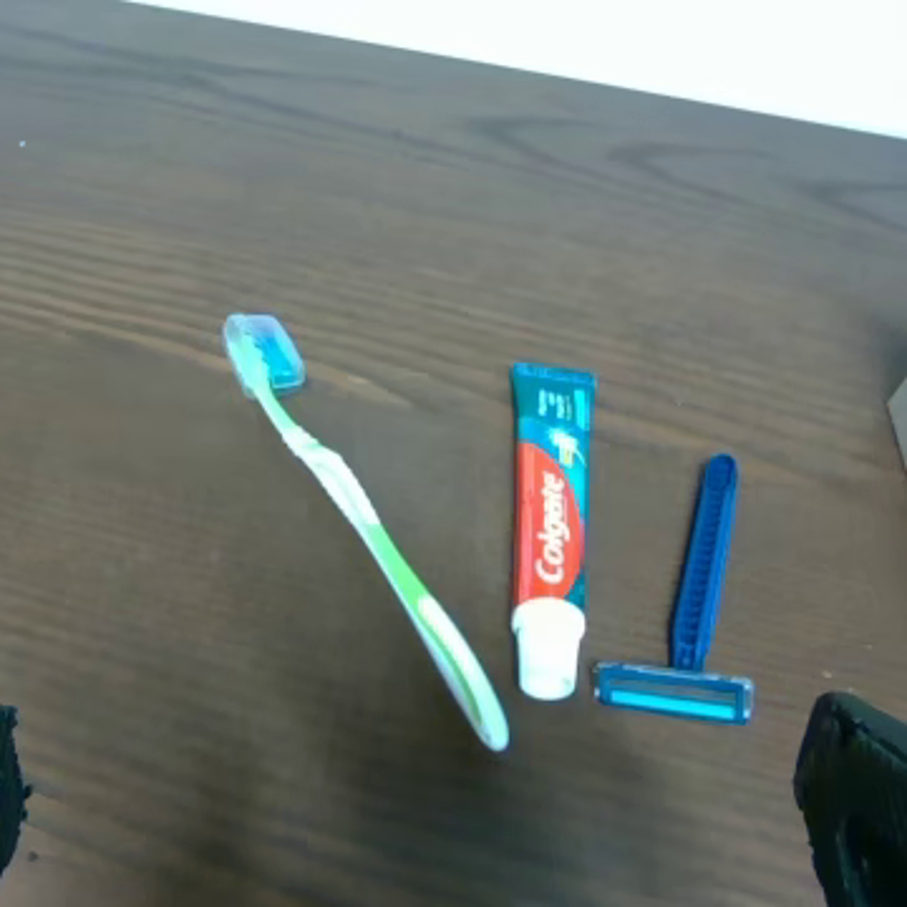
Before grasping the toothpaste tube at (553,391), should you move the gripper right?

yep

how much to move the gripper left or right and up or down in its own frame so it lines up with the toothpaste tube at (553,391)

right: 6.2 centimeters, then down: 4.5 centimeters

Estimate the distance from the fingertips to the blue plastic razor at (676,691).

approx. 17.3 centimeters

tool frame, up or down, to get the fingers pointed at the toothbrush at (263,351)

down

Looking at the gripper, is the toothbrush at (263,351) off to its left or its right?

left

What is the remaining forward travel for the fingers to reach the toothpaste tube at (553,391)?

approx. 22.5 centimeters

